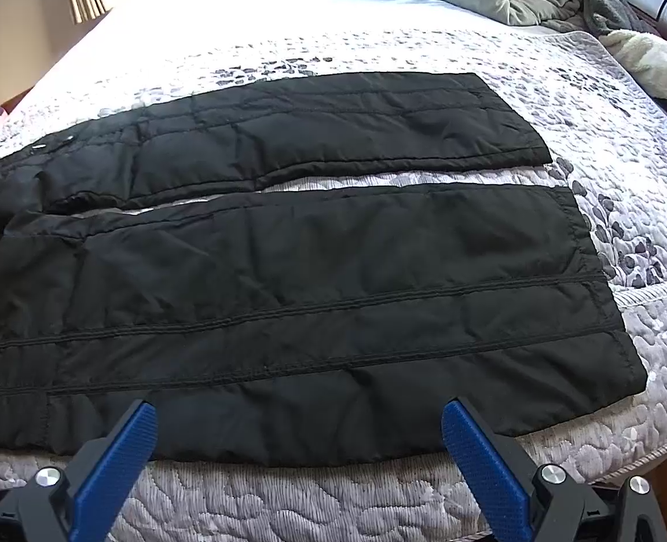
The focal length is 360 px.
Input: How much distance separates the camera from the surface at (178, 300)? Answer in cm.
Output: 22.8 cm.
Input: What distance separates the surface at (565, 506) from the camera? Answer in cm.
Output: 5.3 cm.
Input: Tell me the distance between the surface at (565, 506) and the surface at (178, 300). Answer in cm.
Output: 23.9 cm.
